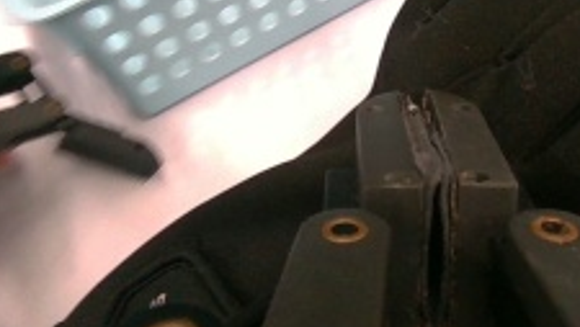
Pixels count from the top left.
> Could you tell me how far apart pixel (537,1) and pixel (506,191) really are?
I get 5.7 cm.
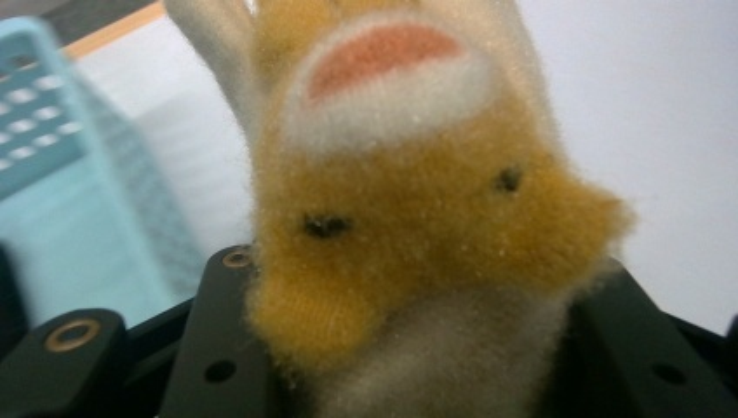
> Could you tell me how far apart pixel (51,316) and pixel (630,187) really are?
I get 34.4 cm.
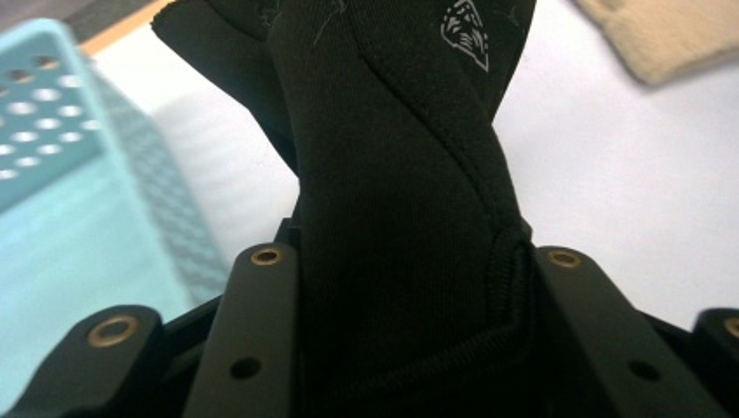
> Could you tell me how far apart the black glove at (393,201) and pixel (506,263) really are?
I get 2.6 cm.
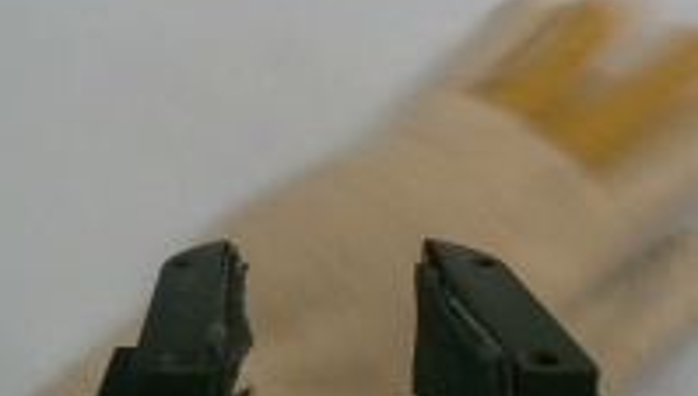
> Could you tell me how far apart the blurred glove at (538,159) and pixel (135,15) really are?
I get 13.1 cm.
